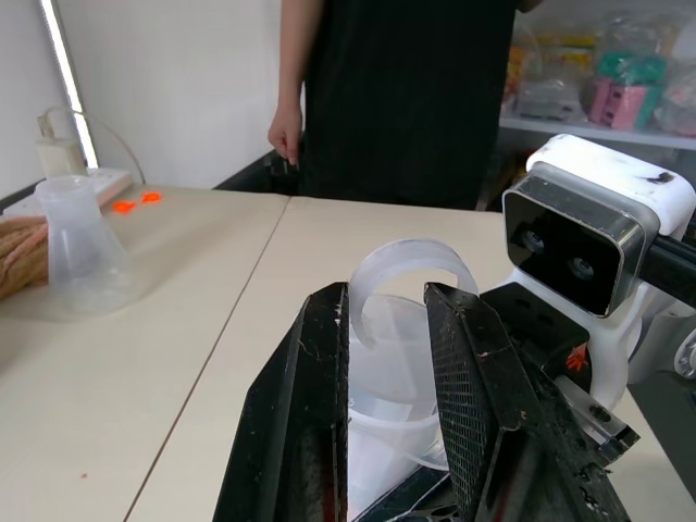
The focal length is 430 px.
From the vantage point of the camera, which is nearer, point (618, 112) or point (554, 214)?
point (554, 214)

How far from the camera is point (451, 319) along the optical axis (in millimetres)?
82

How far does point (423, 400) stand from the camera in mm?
120

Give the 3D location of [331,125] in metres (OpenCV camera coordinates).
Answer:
(-0.031, -0.263, 0.807)

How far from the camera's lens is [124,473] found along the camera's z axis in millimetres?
291

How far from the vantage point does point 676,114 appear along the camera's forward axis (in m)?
1.24

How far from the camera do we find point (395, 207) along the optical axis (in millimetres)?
739

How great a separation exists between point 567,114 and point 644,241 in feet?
4.75

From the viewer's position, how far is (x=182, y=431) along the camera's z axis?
0.32m

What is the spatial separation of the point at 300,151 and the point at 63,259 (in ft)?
1.76

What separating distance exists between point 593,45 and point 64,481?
1.66 meters

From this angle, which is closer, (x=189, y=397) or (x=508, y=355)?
(x=508, y=355)

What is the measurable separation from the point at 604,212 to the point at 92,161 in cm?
111.6

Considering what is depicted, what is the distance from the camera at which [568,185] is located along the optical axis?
0.401 ft

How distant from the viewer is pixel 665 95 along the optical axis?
124.8 cm

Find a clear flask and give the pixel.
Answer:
(79, 248)

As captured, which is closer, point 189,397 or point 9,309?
point 189,397

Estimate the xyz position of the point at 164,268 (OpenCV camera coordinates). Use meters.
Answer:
(-0.218, 0.004, 0.509)
